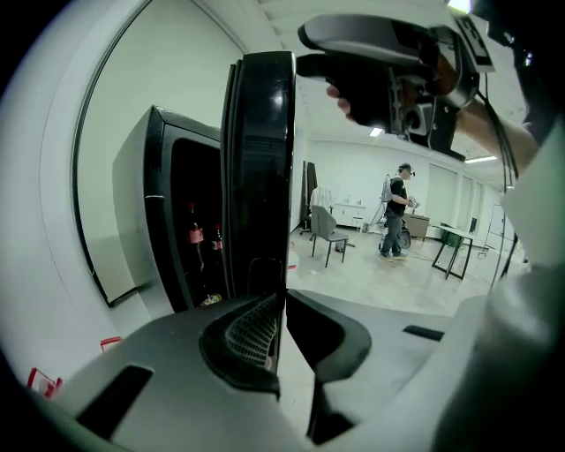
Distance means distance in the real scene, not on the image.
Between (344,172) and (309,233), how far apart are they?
230.2 cm

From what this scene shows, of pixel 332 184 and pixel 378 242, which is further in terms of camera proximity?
pixel 332 184

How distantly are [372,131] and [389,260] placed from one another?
111.38 inches

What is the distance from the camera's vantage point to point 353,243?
2782 mm

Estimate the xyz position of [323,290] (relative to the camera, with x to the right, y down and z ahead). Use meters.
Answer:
(0.469, 0.718, 1.369)

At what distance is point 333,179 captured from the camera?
12.842 feet

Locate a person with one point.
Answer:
[396,208]

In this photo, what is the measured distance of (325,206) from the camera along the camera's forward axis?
9.953 feet

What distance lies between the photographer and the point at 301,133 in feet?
9.817

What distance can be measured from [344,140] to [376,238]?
121.83 inches

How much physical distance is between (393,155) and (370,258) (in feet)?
11.750

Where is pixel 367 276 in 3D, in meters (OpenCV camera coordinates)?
(1.184, 0.702, 1.584)

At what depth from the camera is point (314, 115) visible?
2671 mm

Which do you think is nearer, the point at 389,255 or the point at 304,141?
the point at 389,255

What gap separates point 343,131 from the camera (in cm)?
328.2

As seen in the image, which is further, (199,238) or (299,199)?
(299,199)

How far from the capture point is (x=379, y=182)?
351.1cm

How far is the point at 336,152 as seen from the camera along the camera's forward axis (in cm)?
370.6
